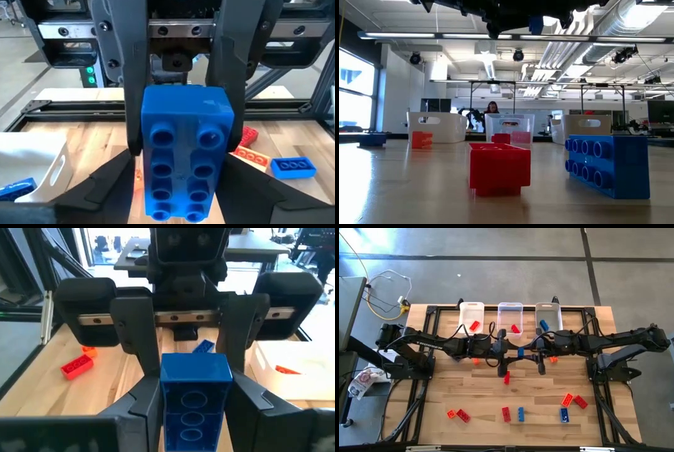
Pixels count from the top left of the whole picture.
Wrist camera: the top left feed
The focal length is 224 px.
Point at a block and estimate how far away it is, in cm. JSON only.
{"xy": [186, 153], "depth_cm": 8.6}
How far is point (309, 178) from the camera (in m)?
0.39
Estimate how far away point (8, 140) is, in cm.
40.3
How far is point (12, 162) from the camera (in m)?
0.43
